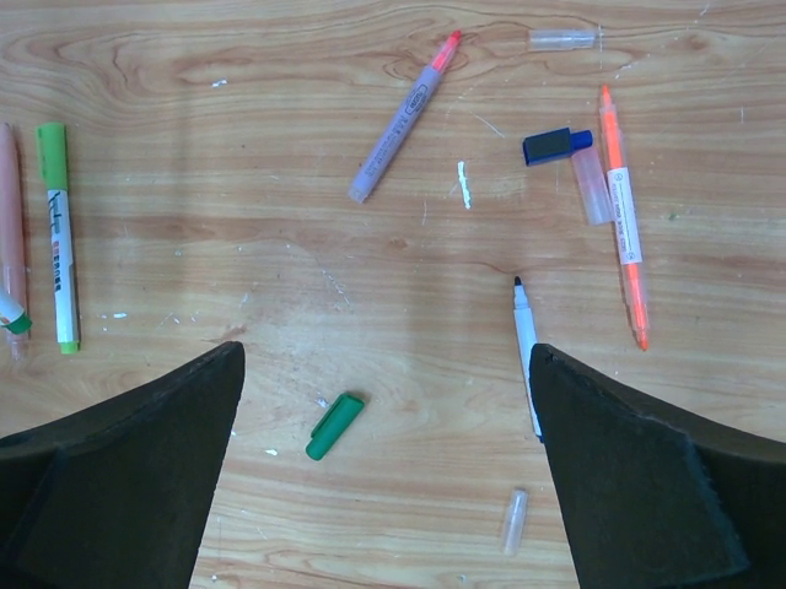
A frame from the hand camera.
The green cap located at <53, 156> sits 26.0 centimetres from the gripper's fingertips.
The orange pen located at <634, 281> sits 16.1 centimetres from the gripper's fingertips.
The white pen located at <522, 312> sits 12.5 centimetres from the gripper's fingertips.
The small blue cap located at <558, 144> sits 16.1 centimetres from the gripper's fingertips.
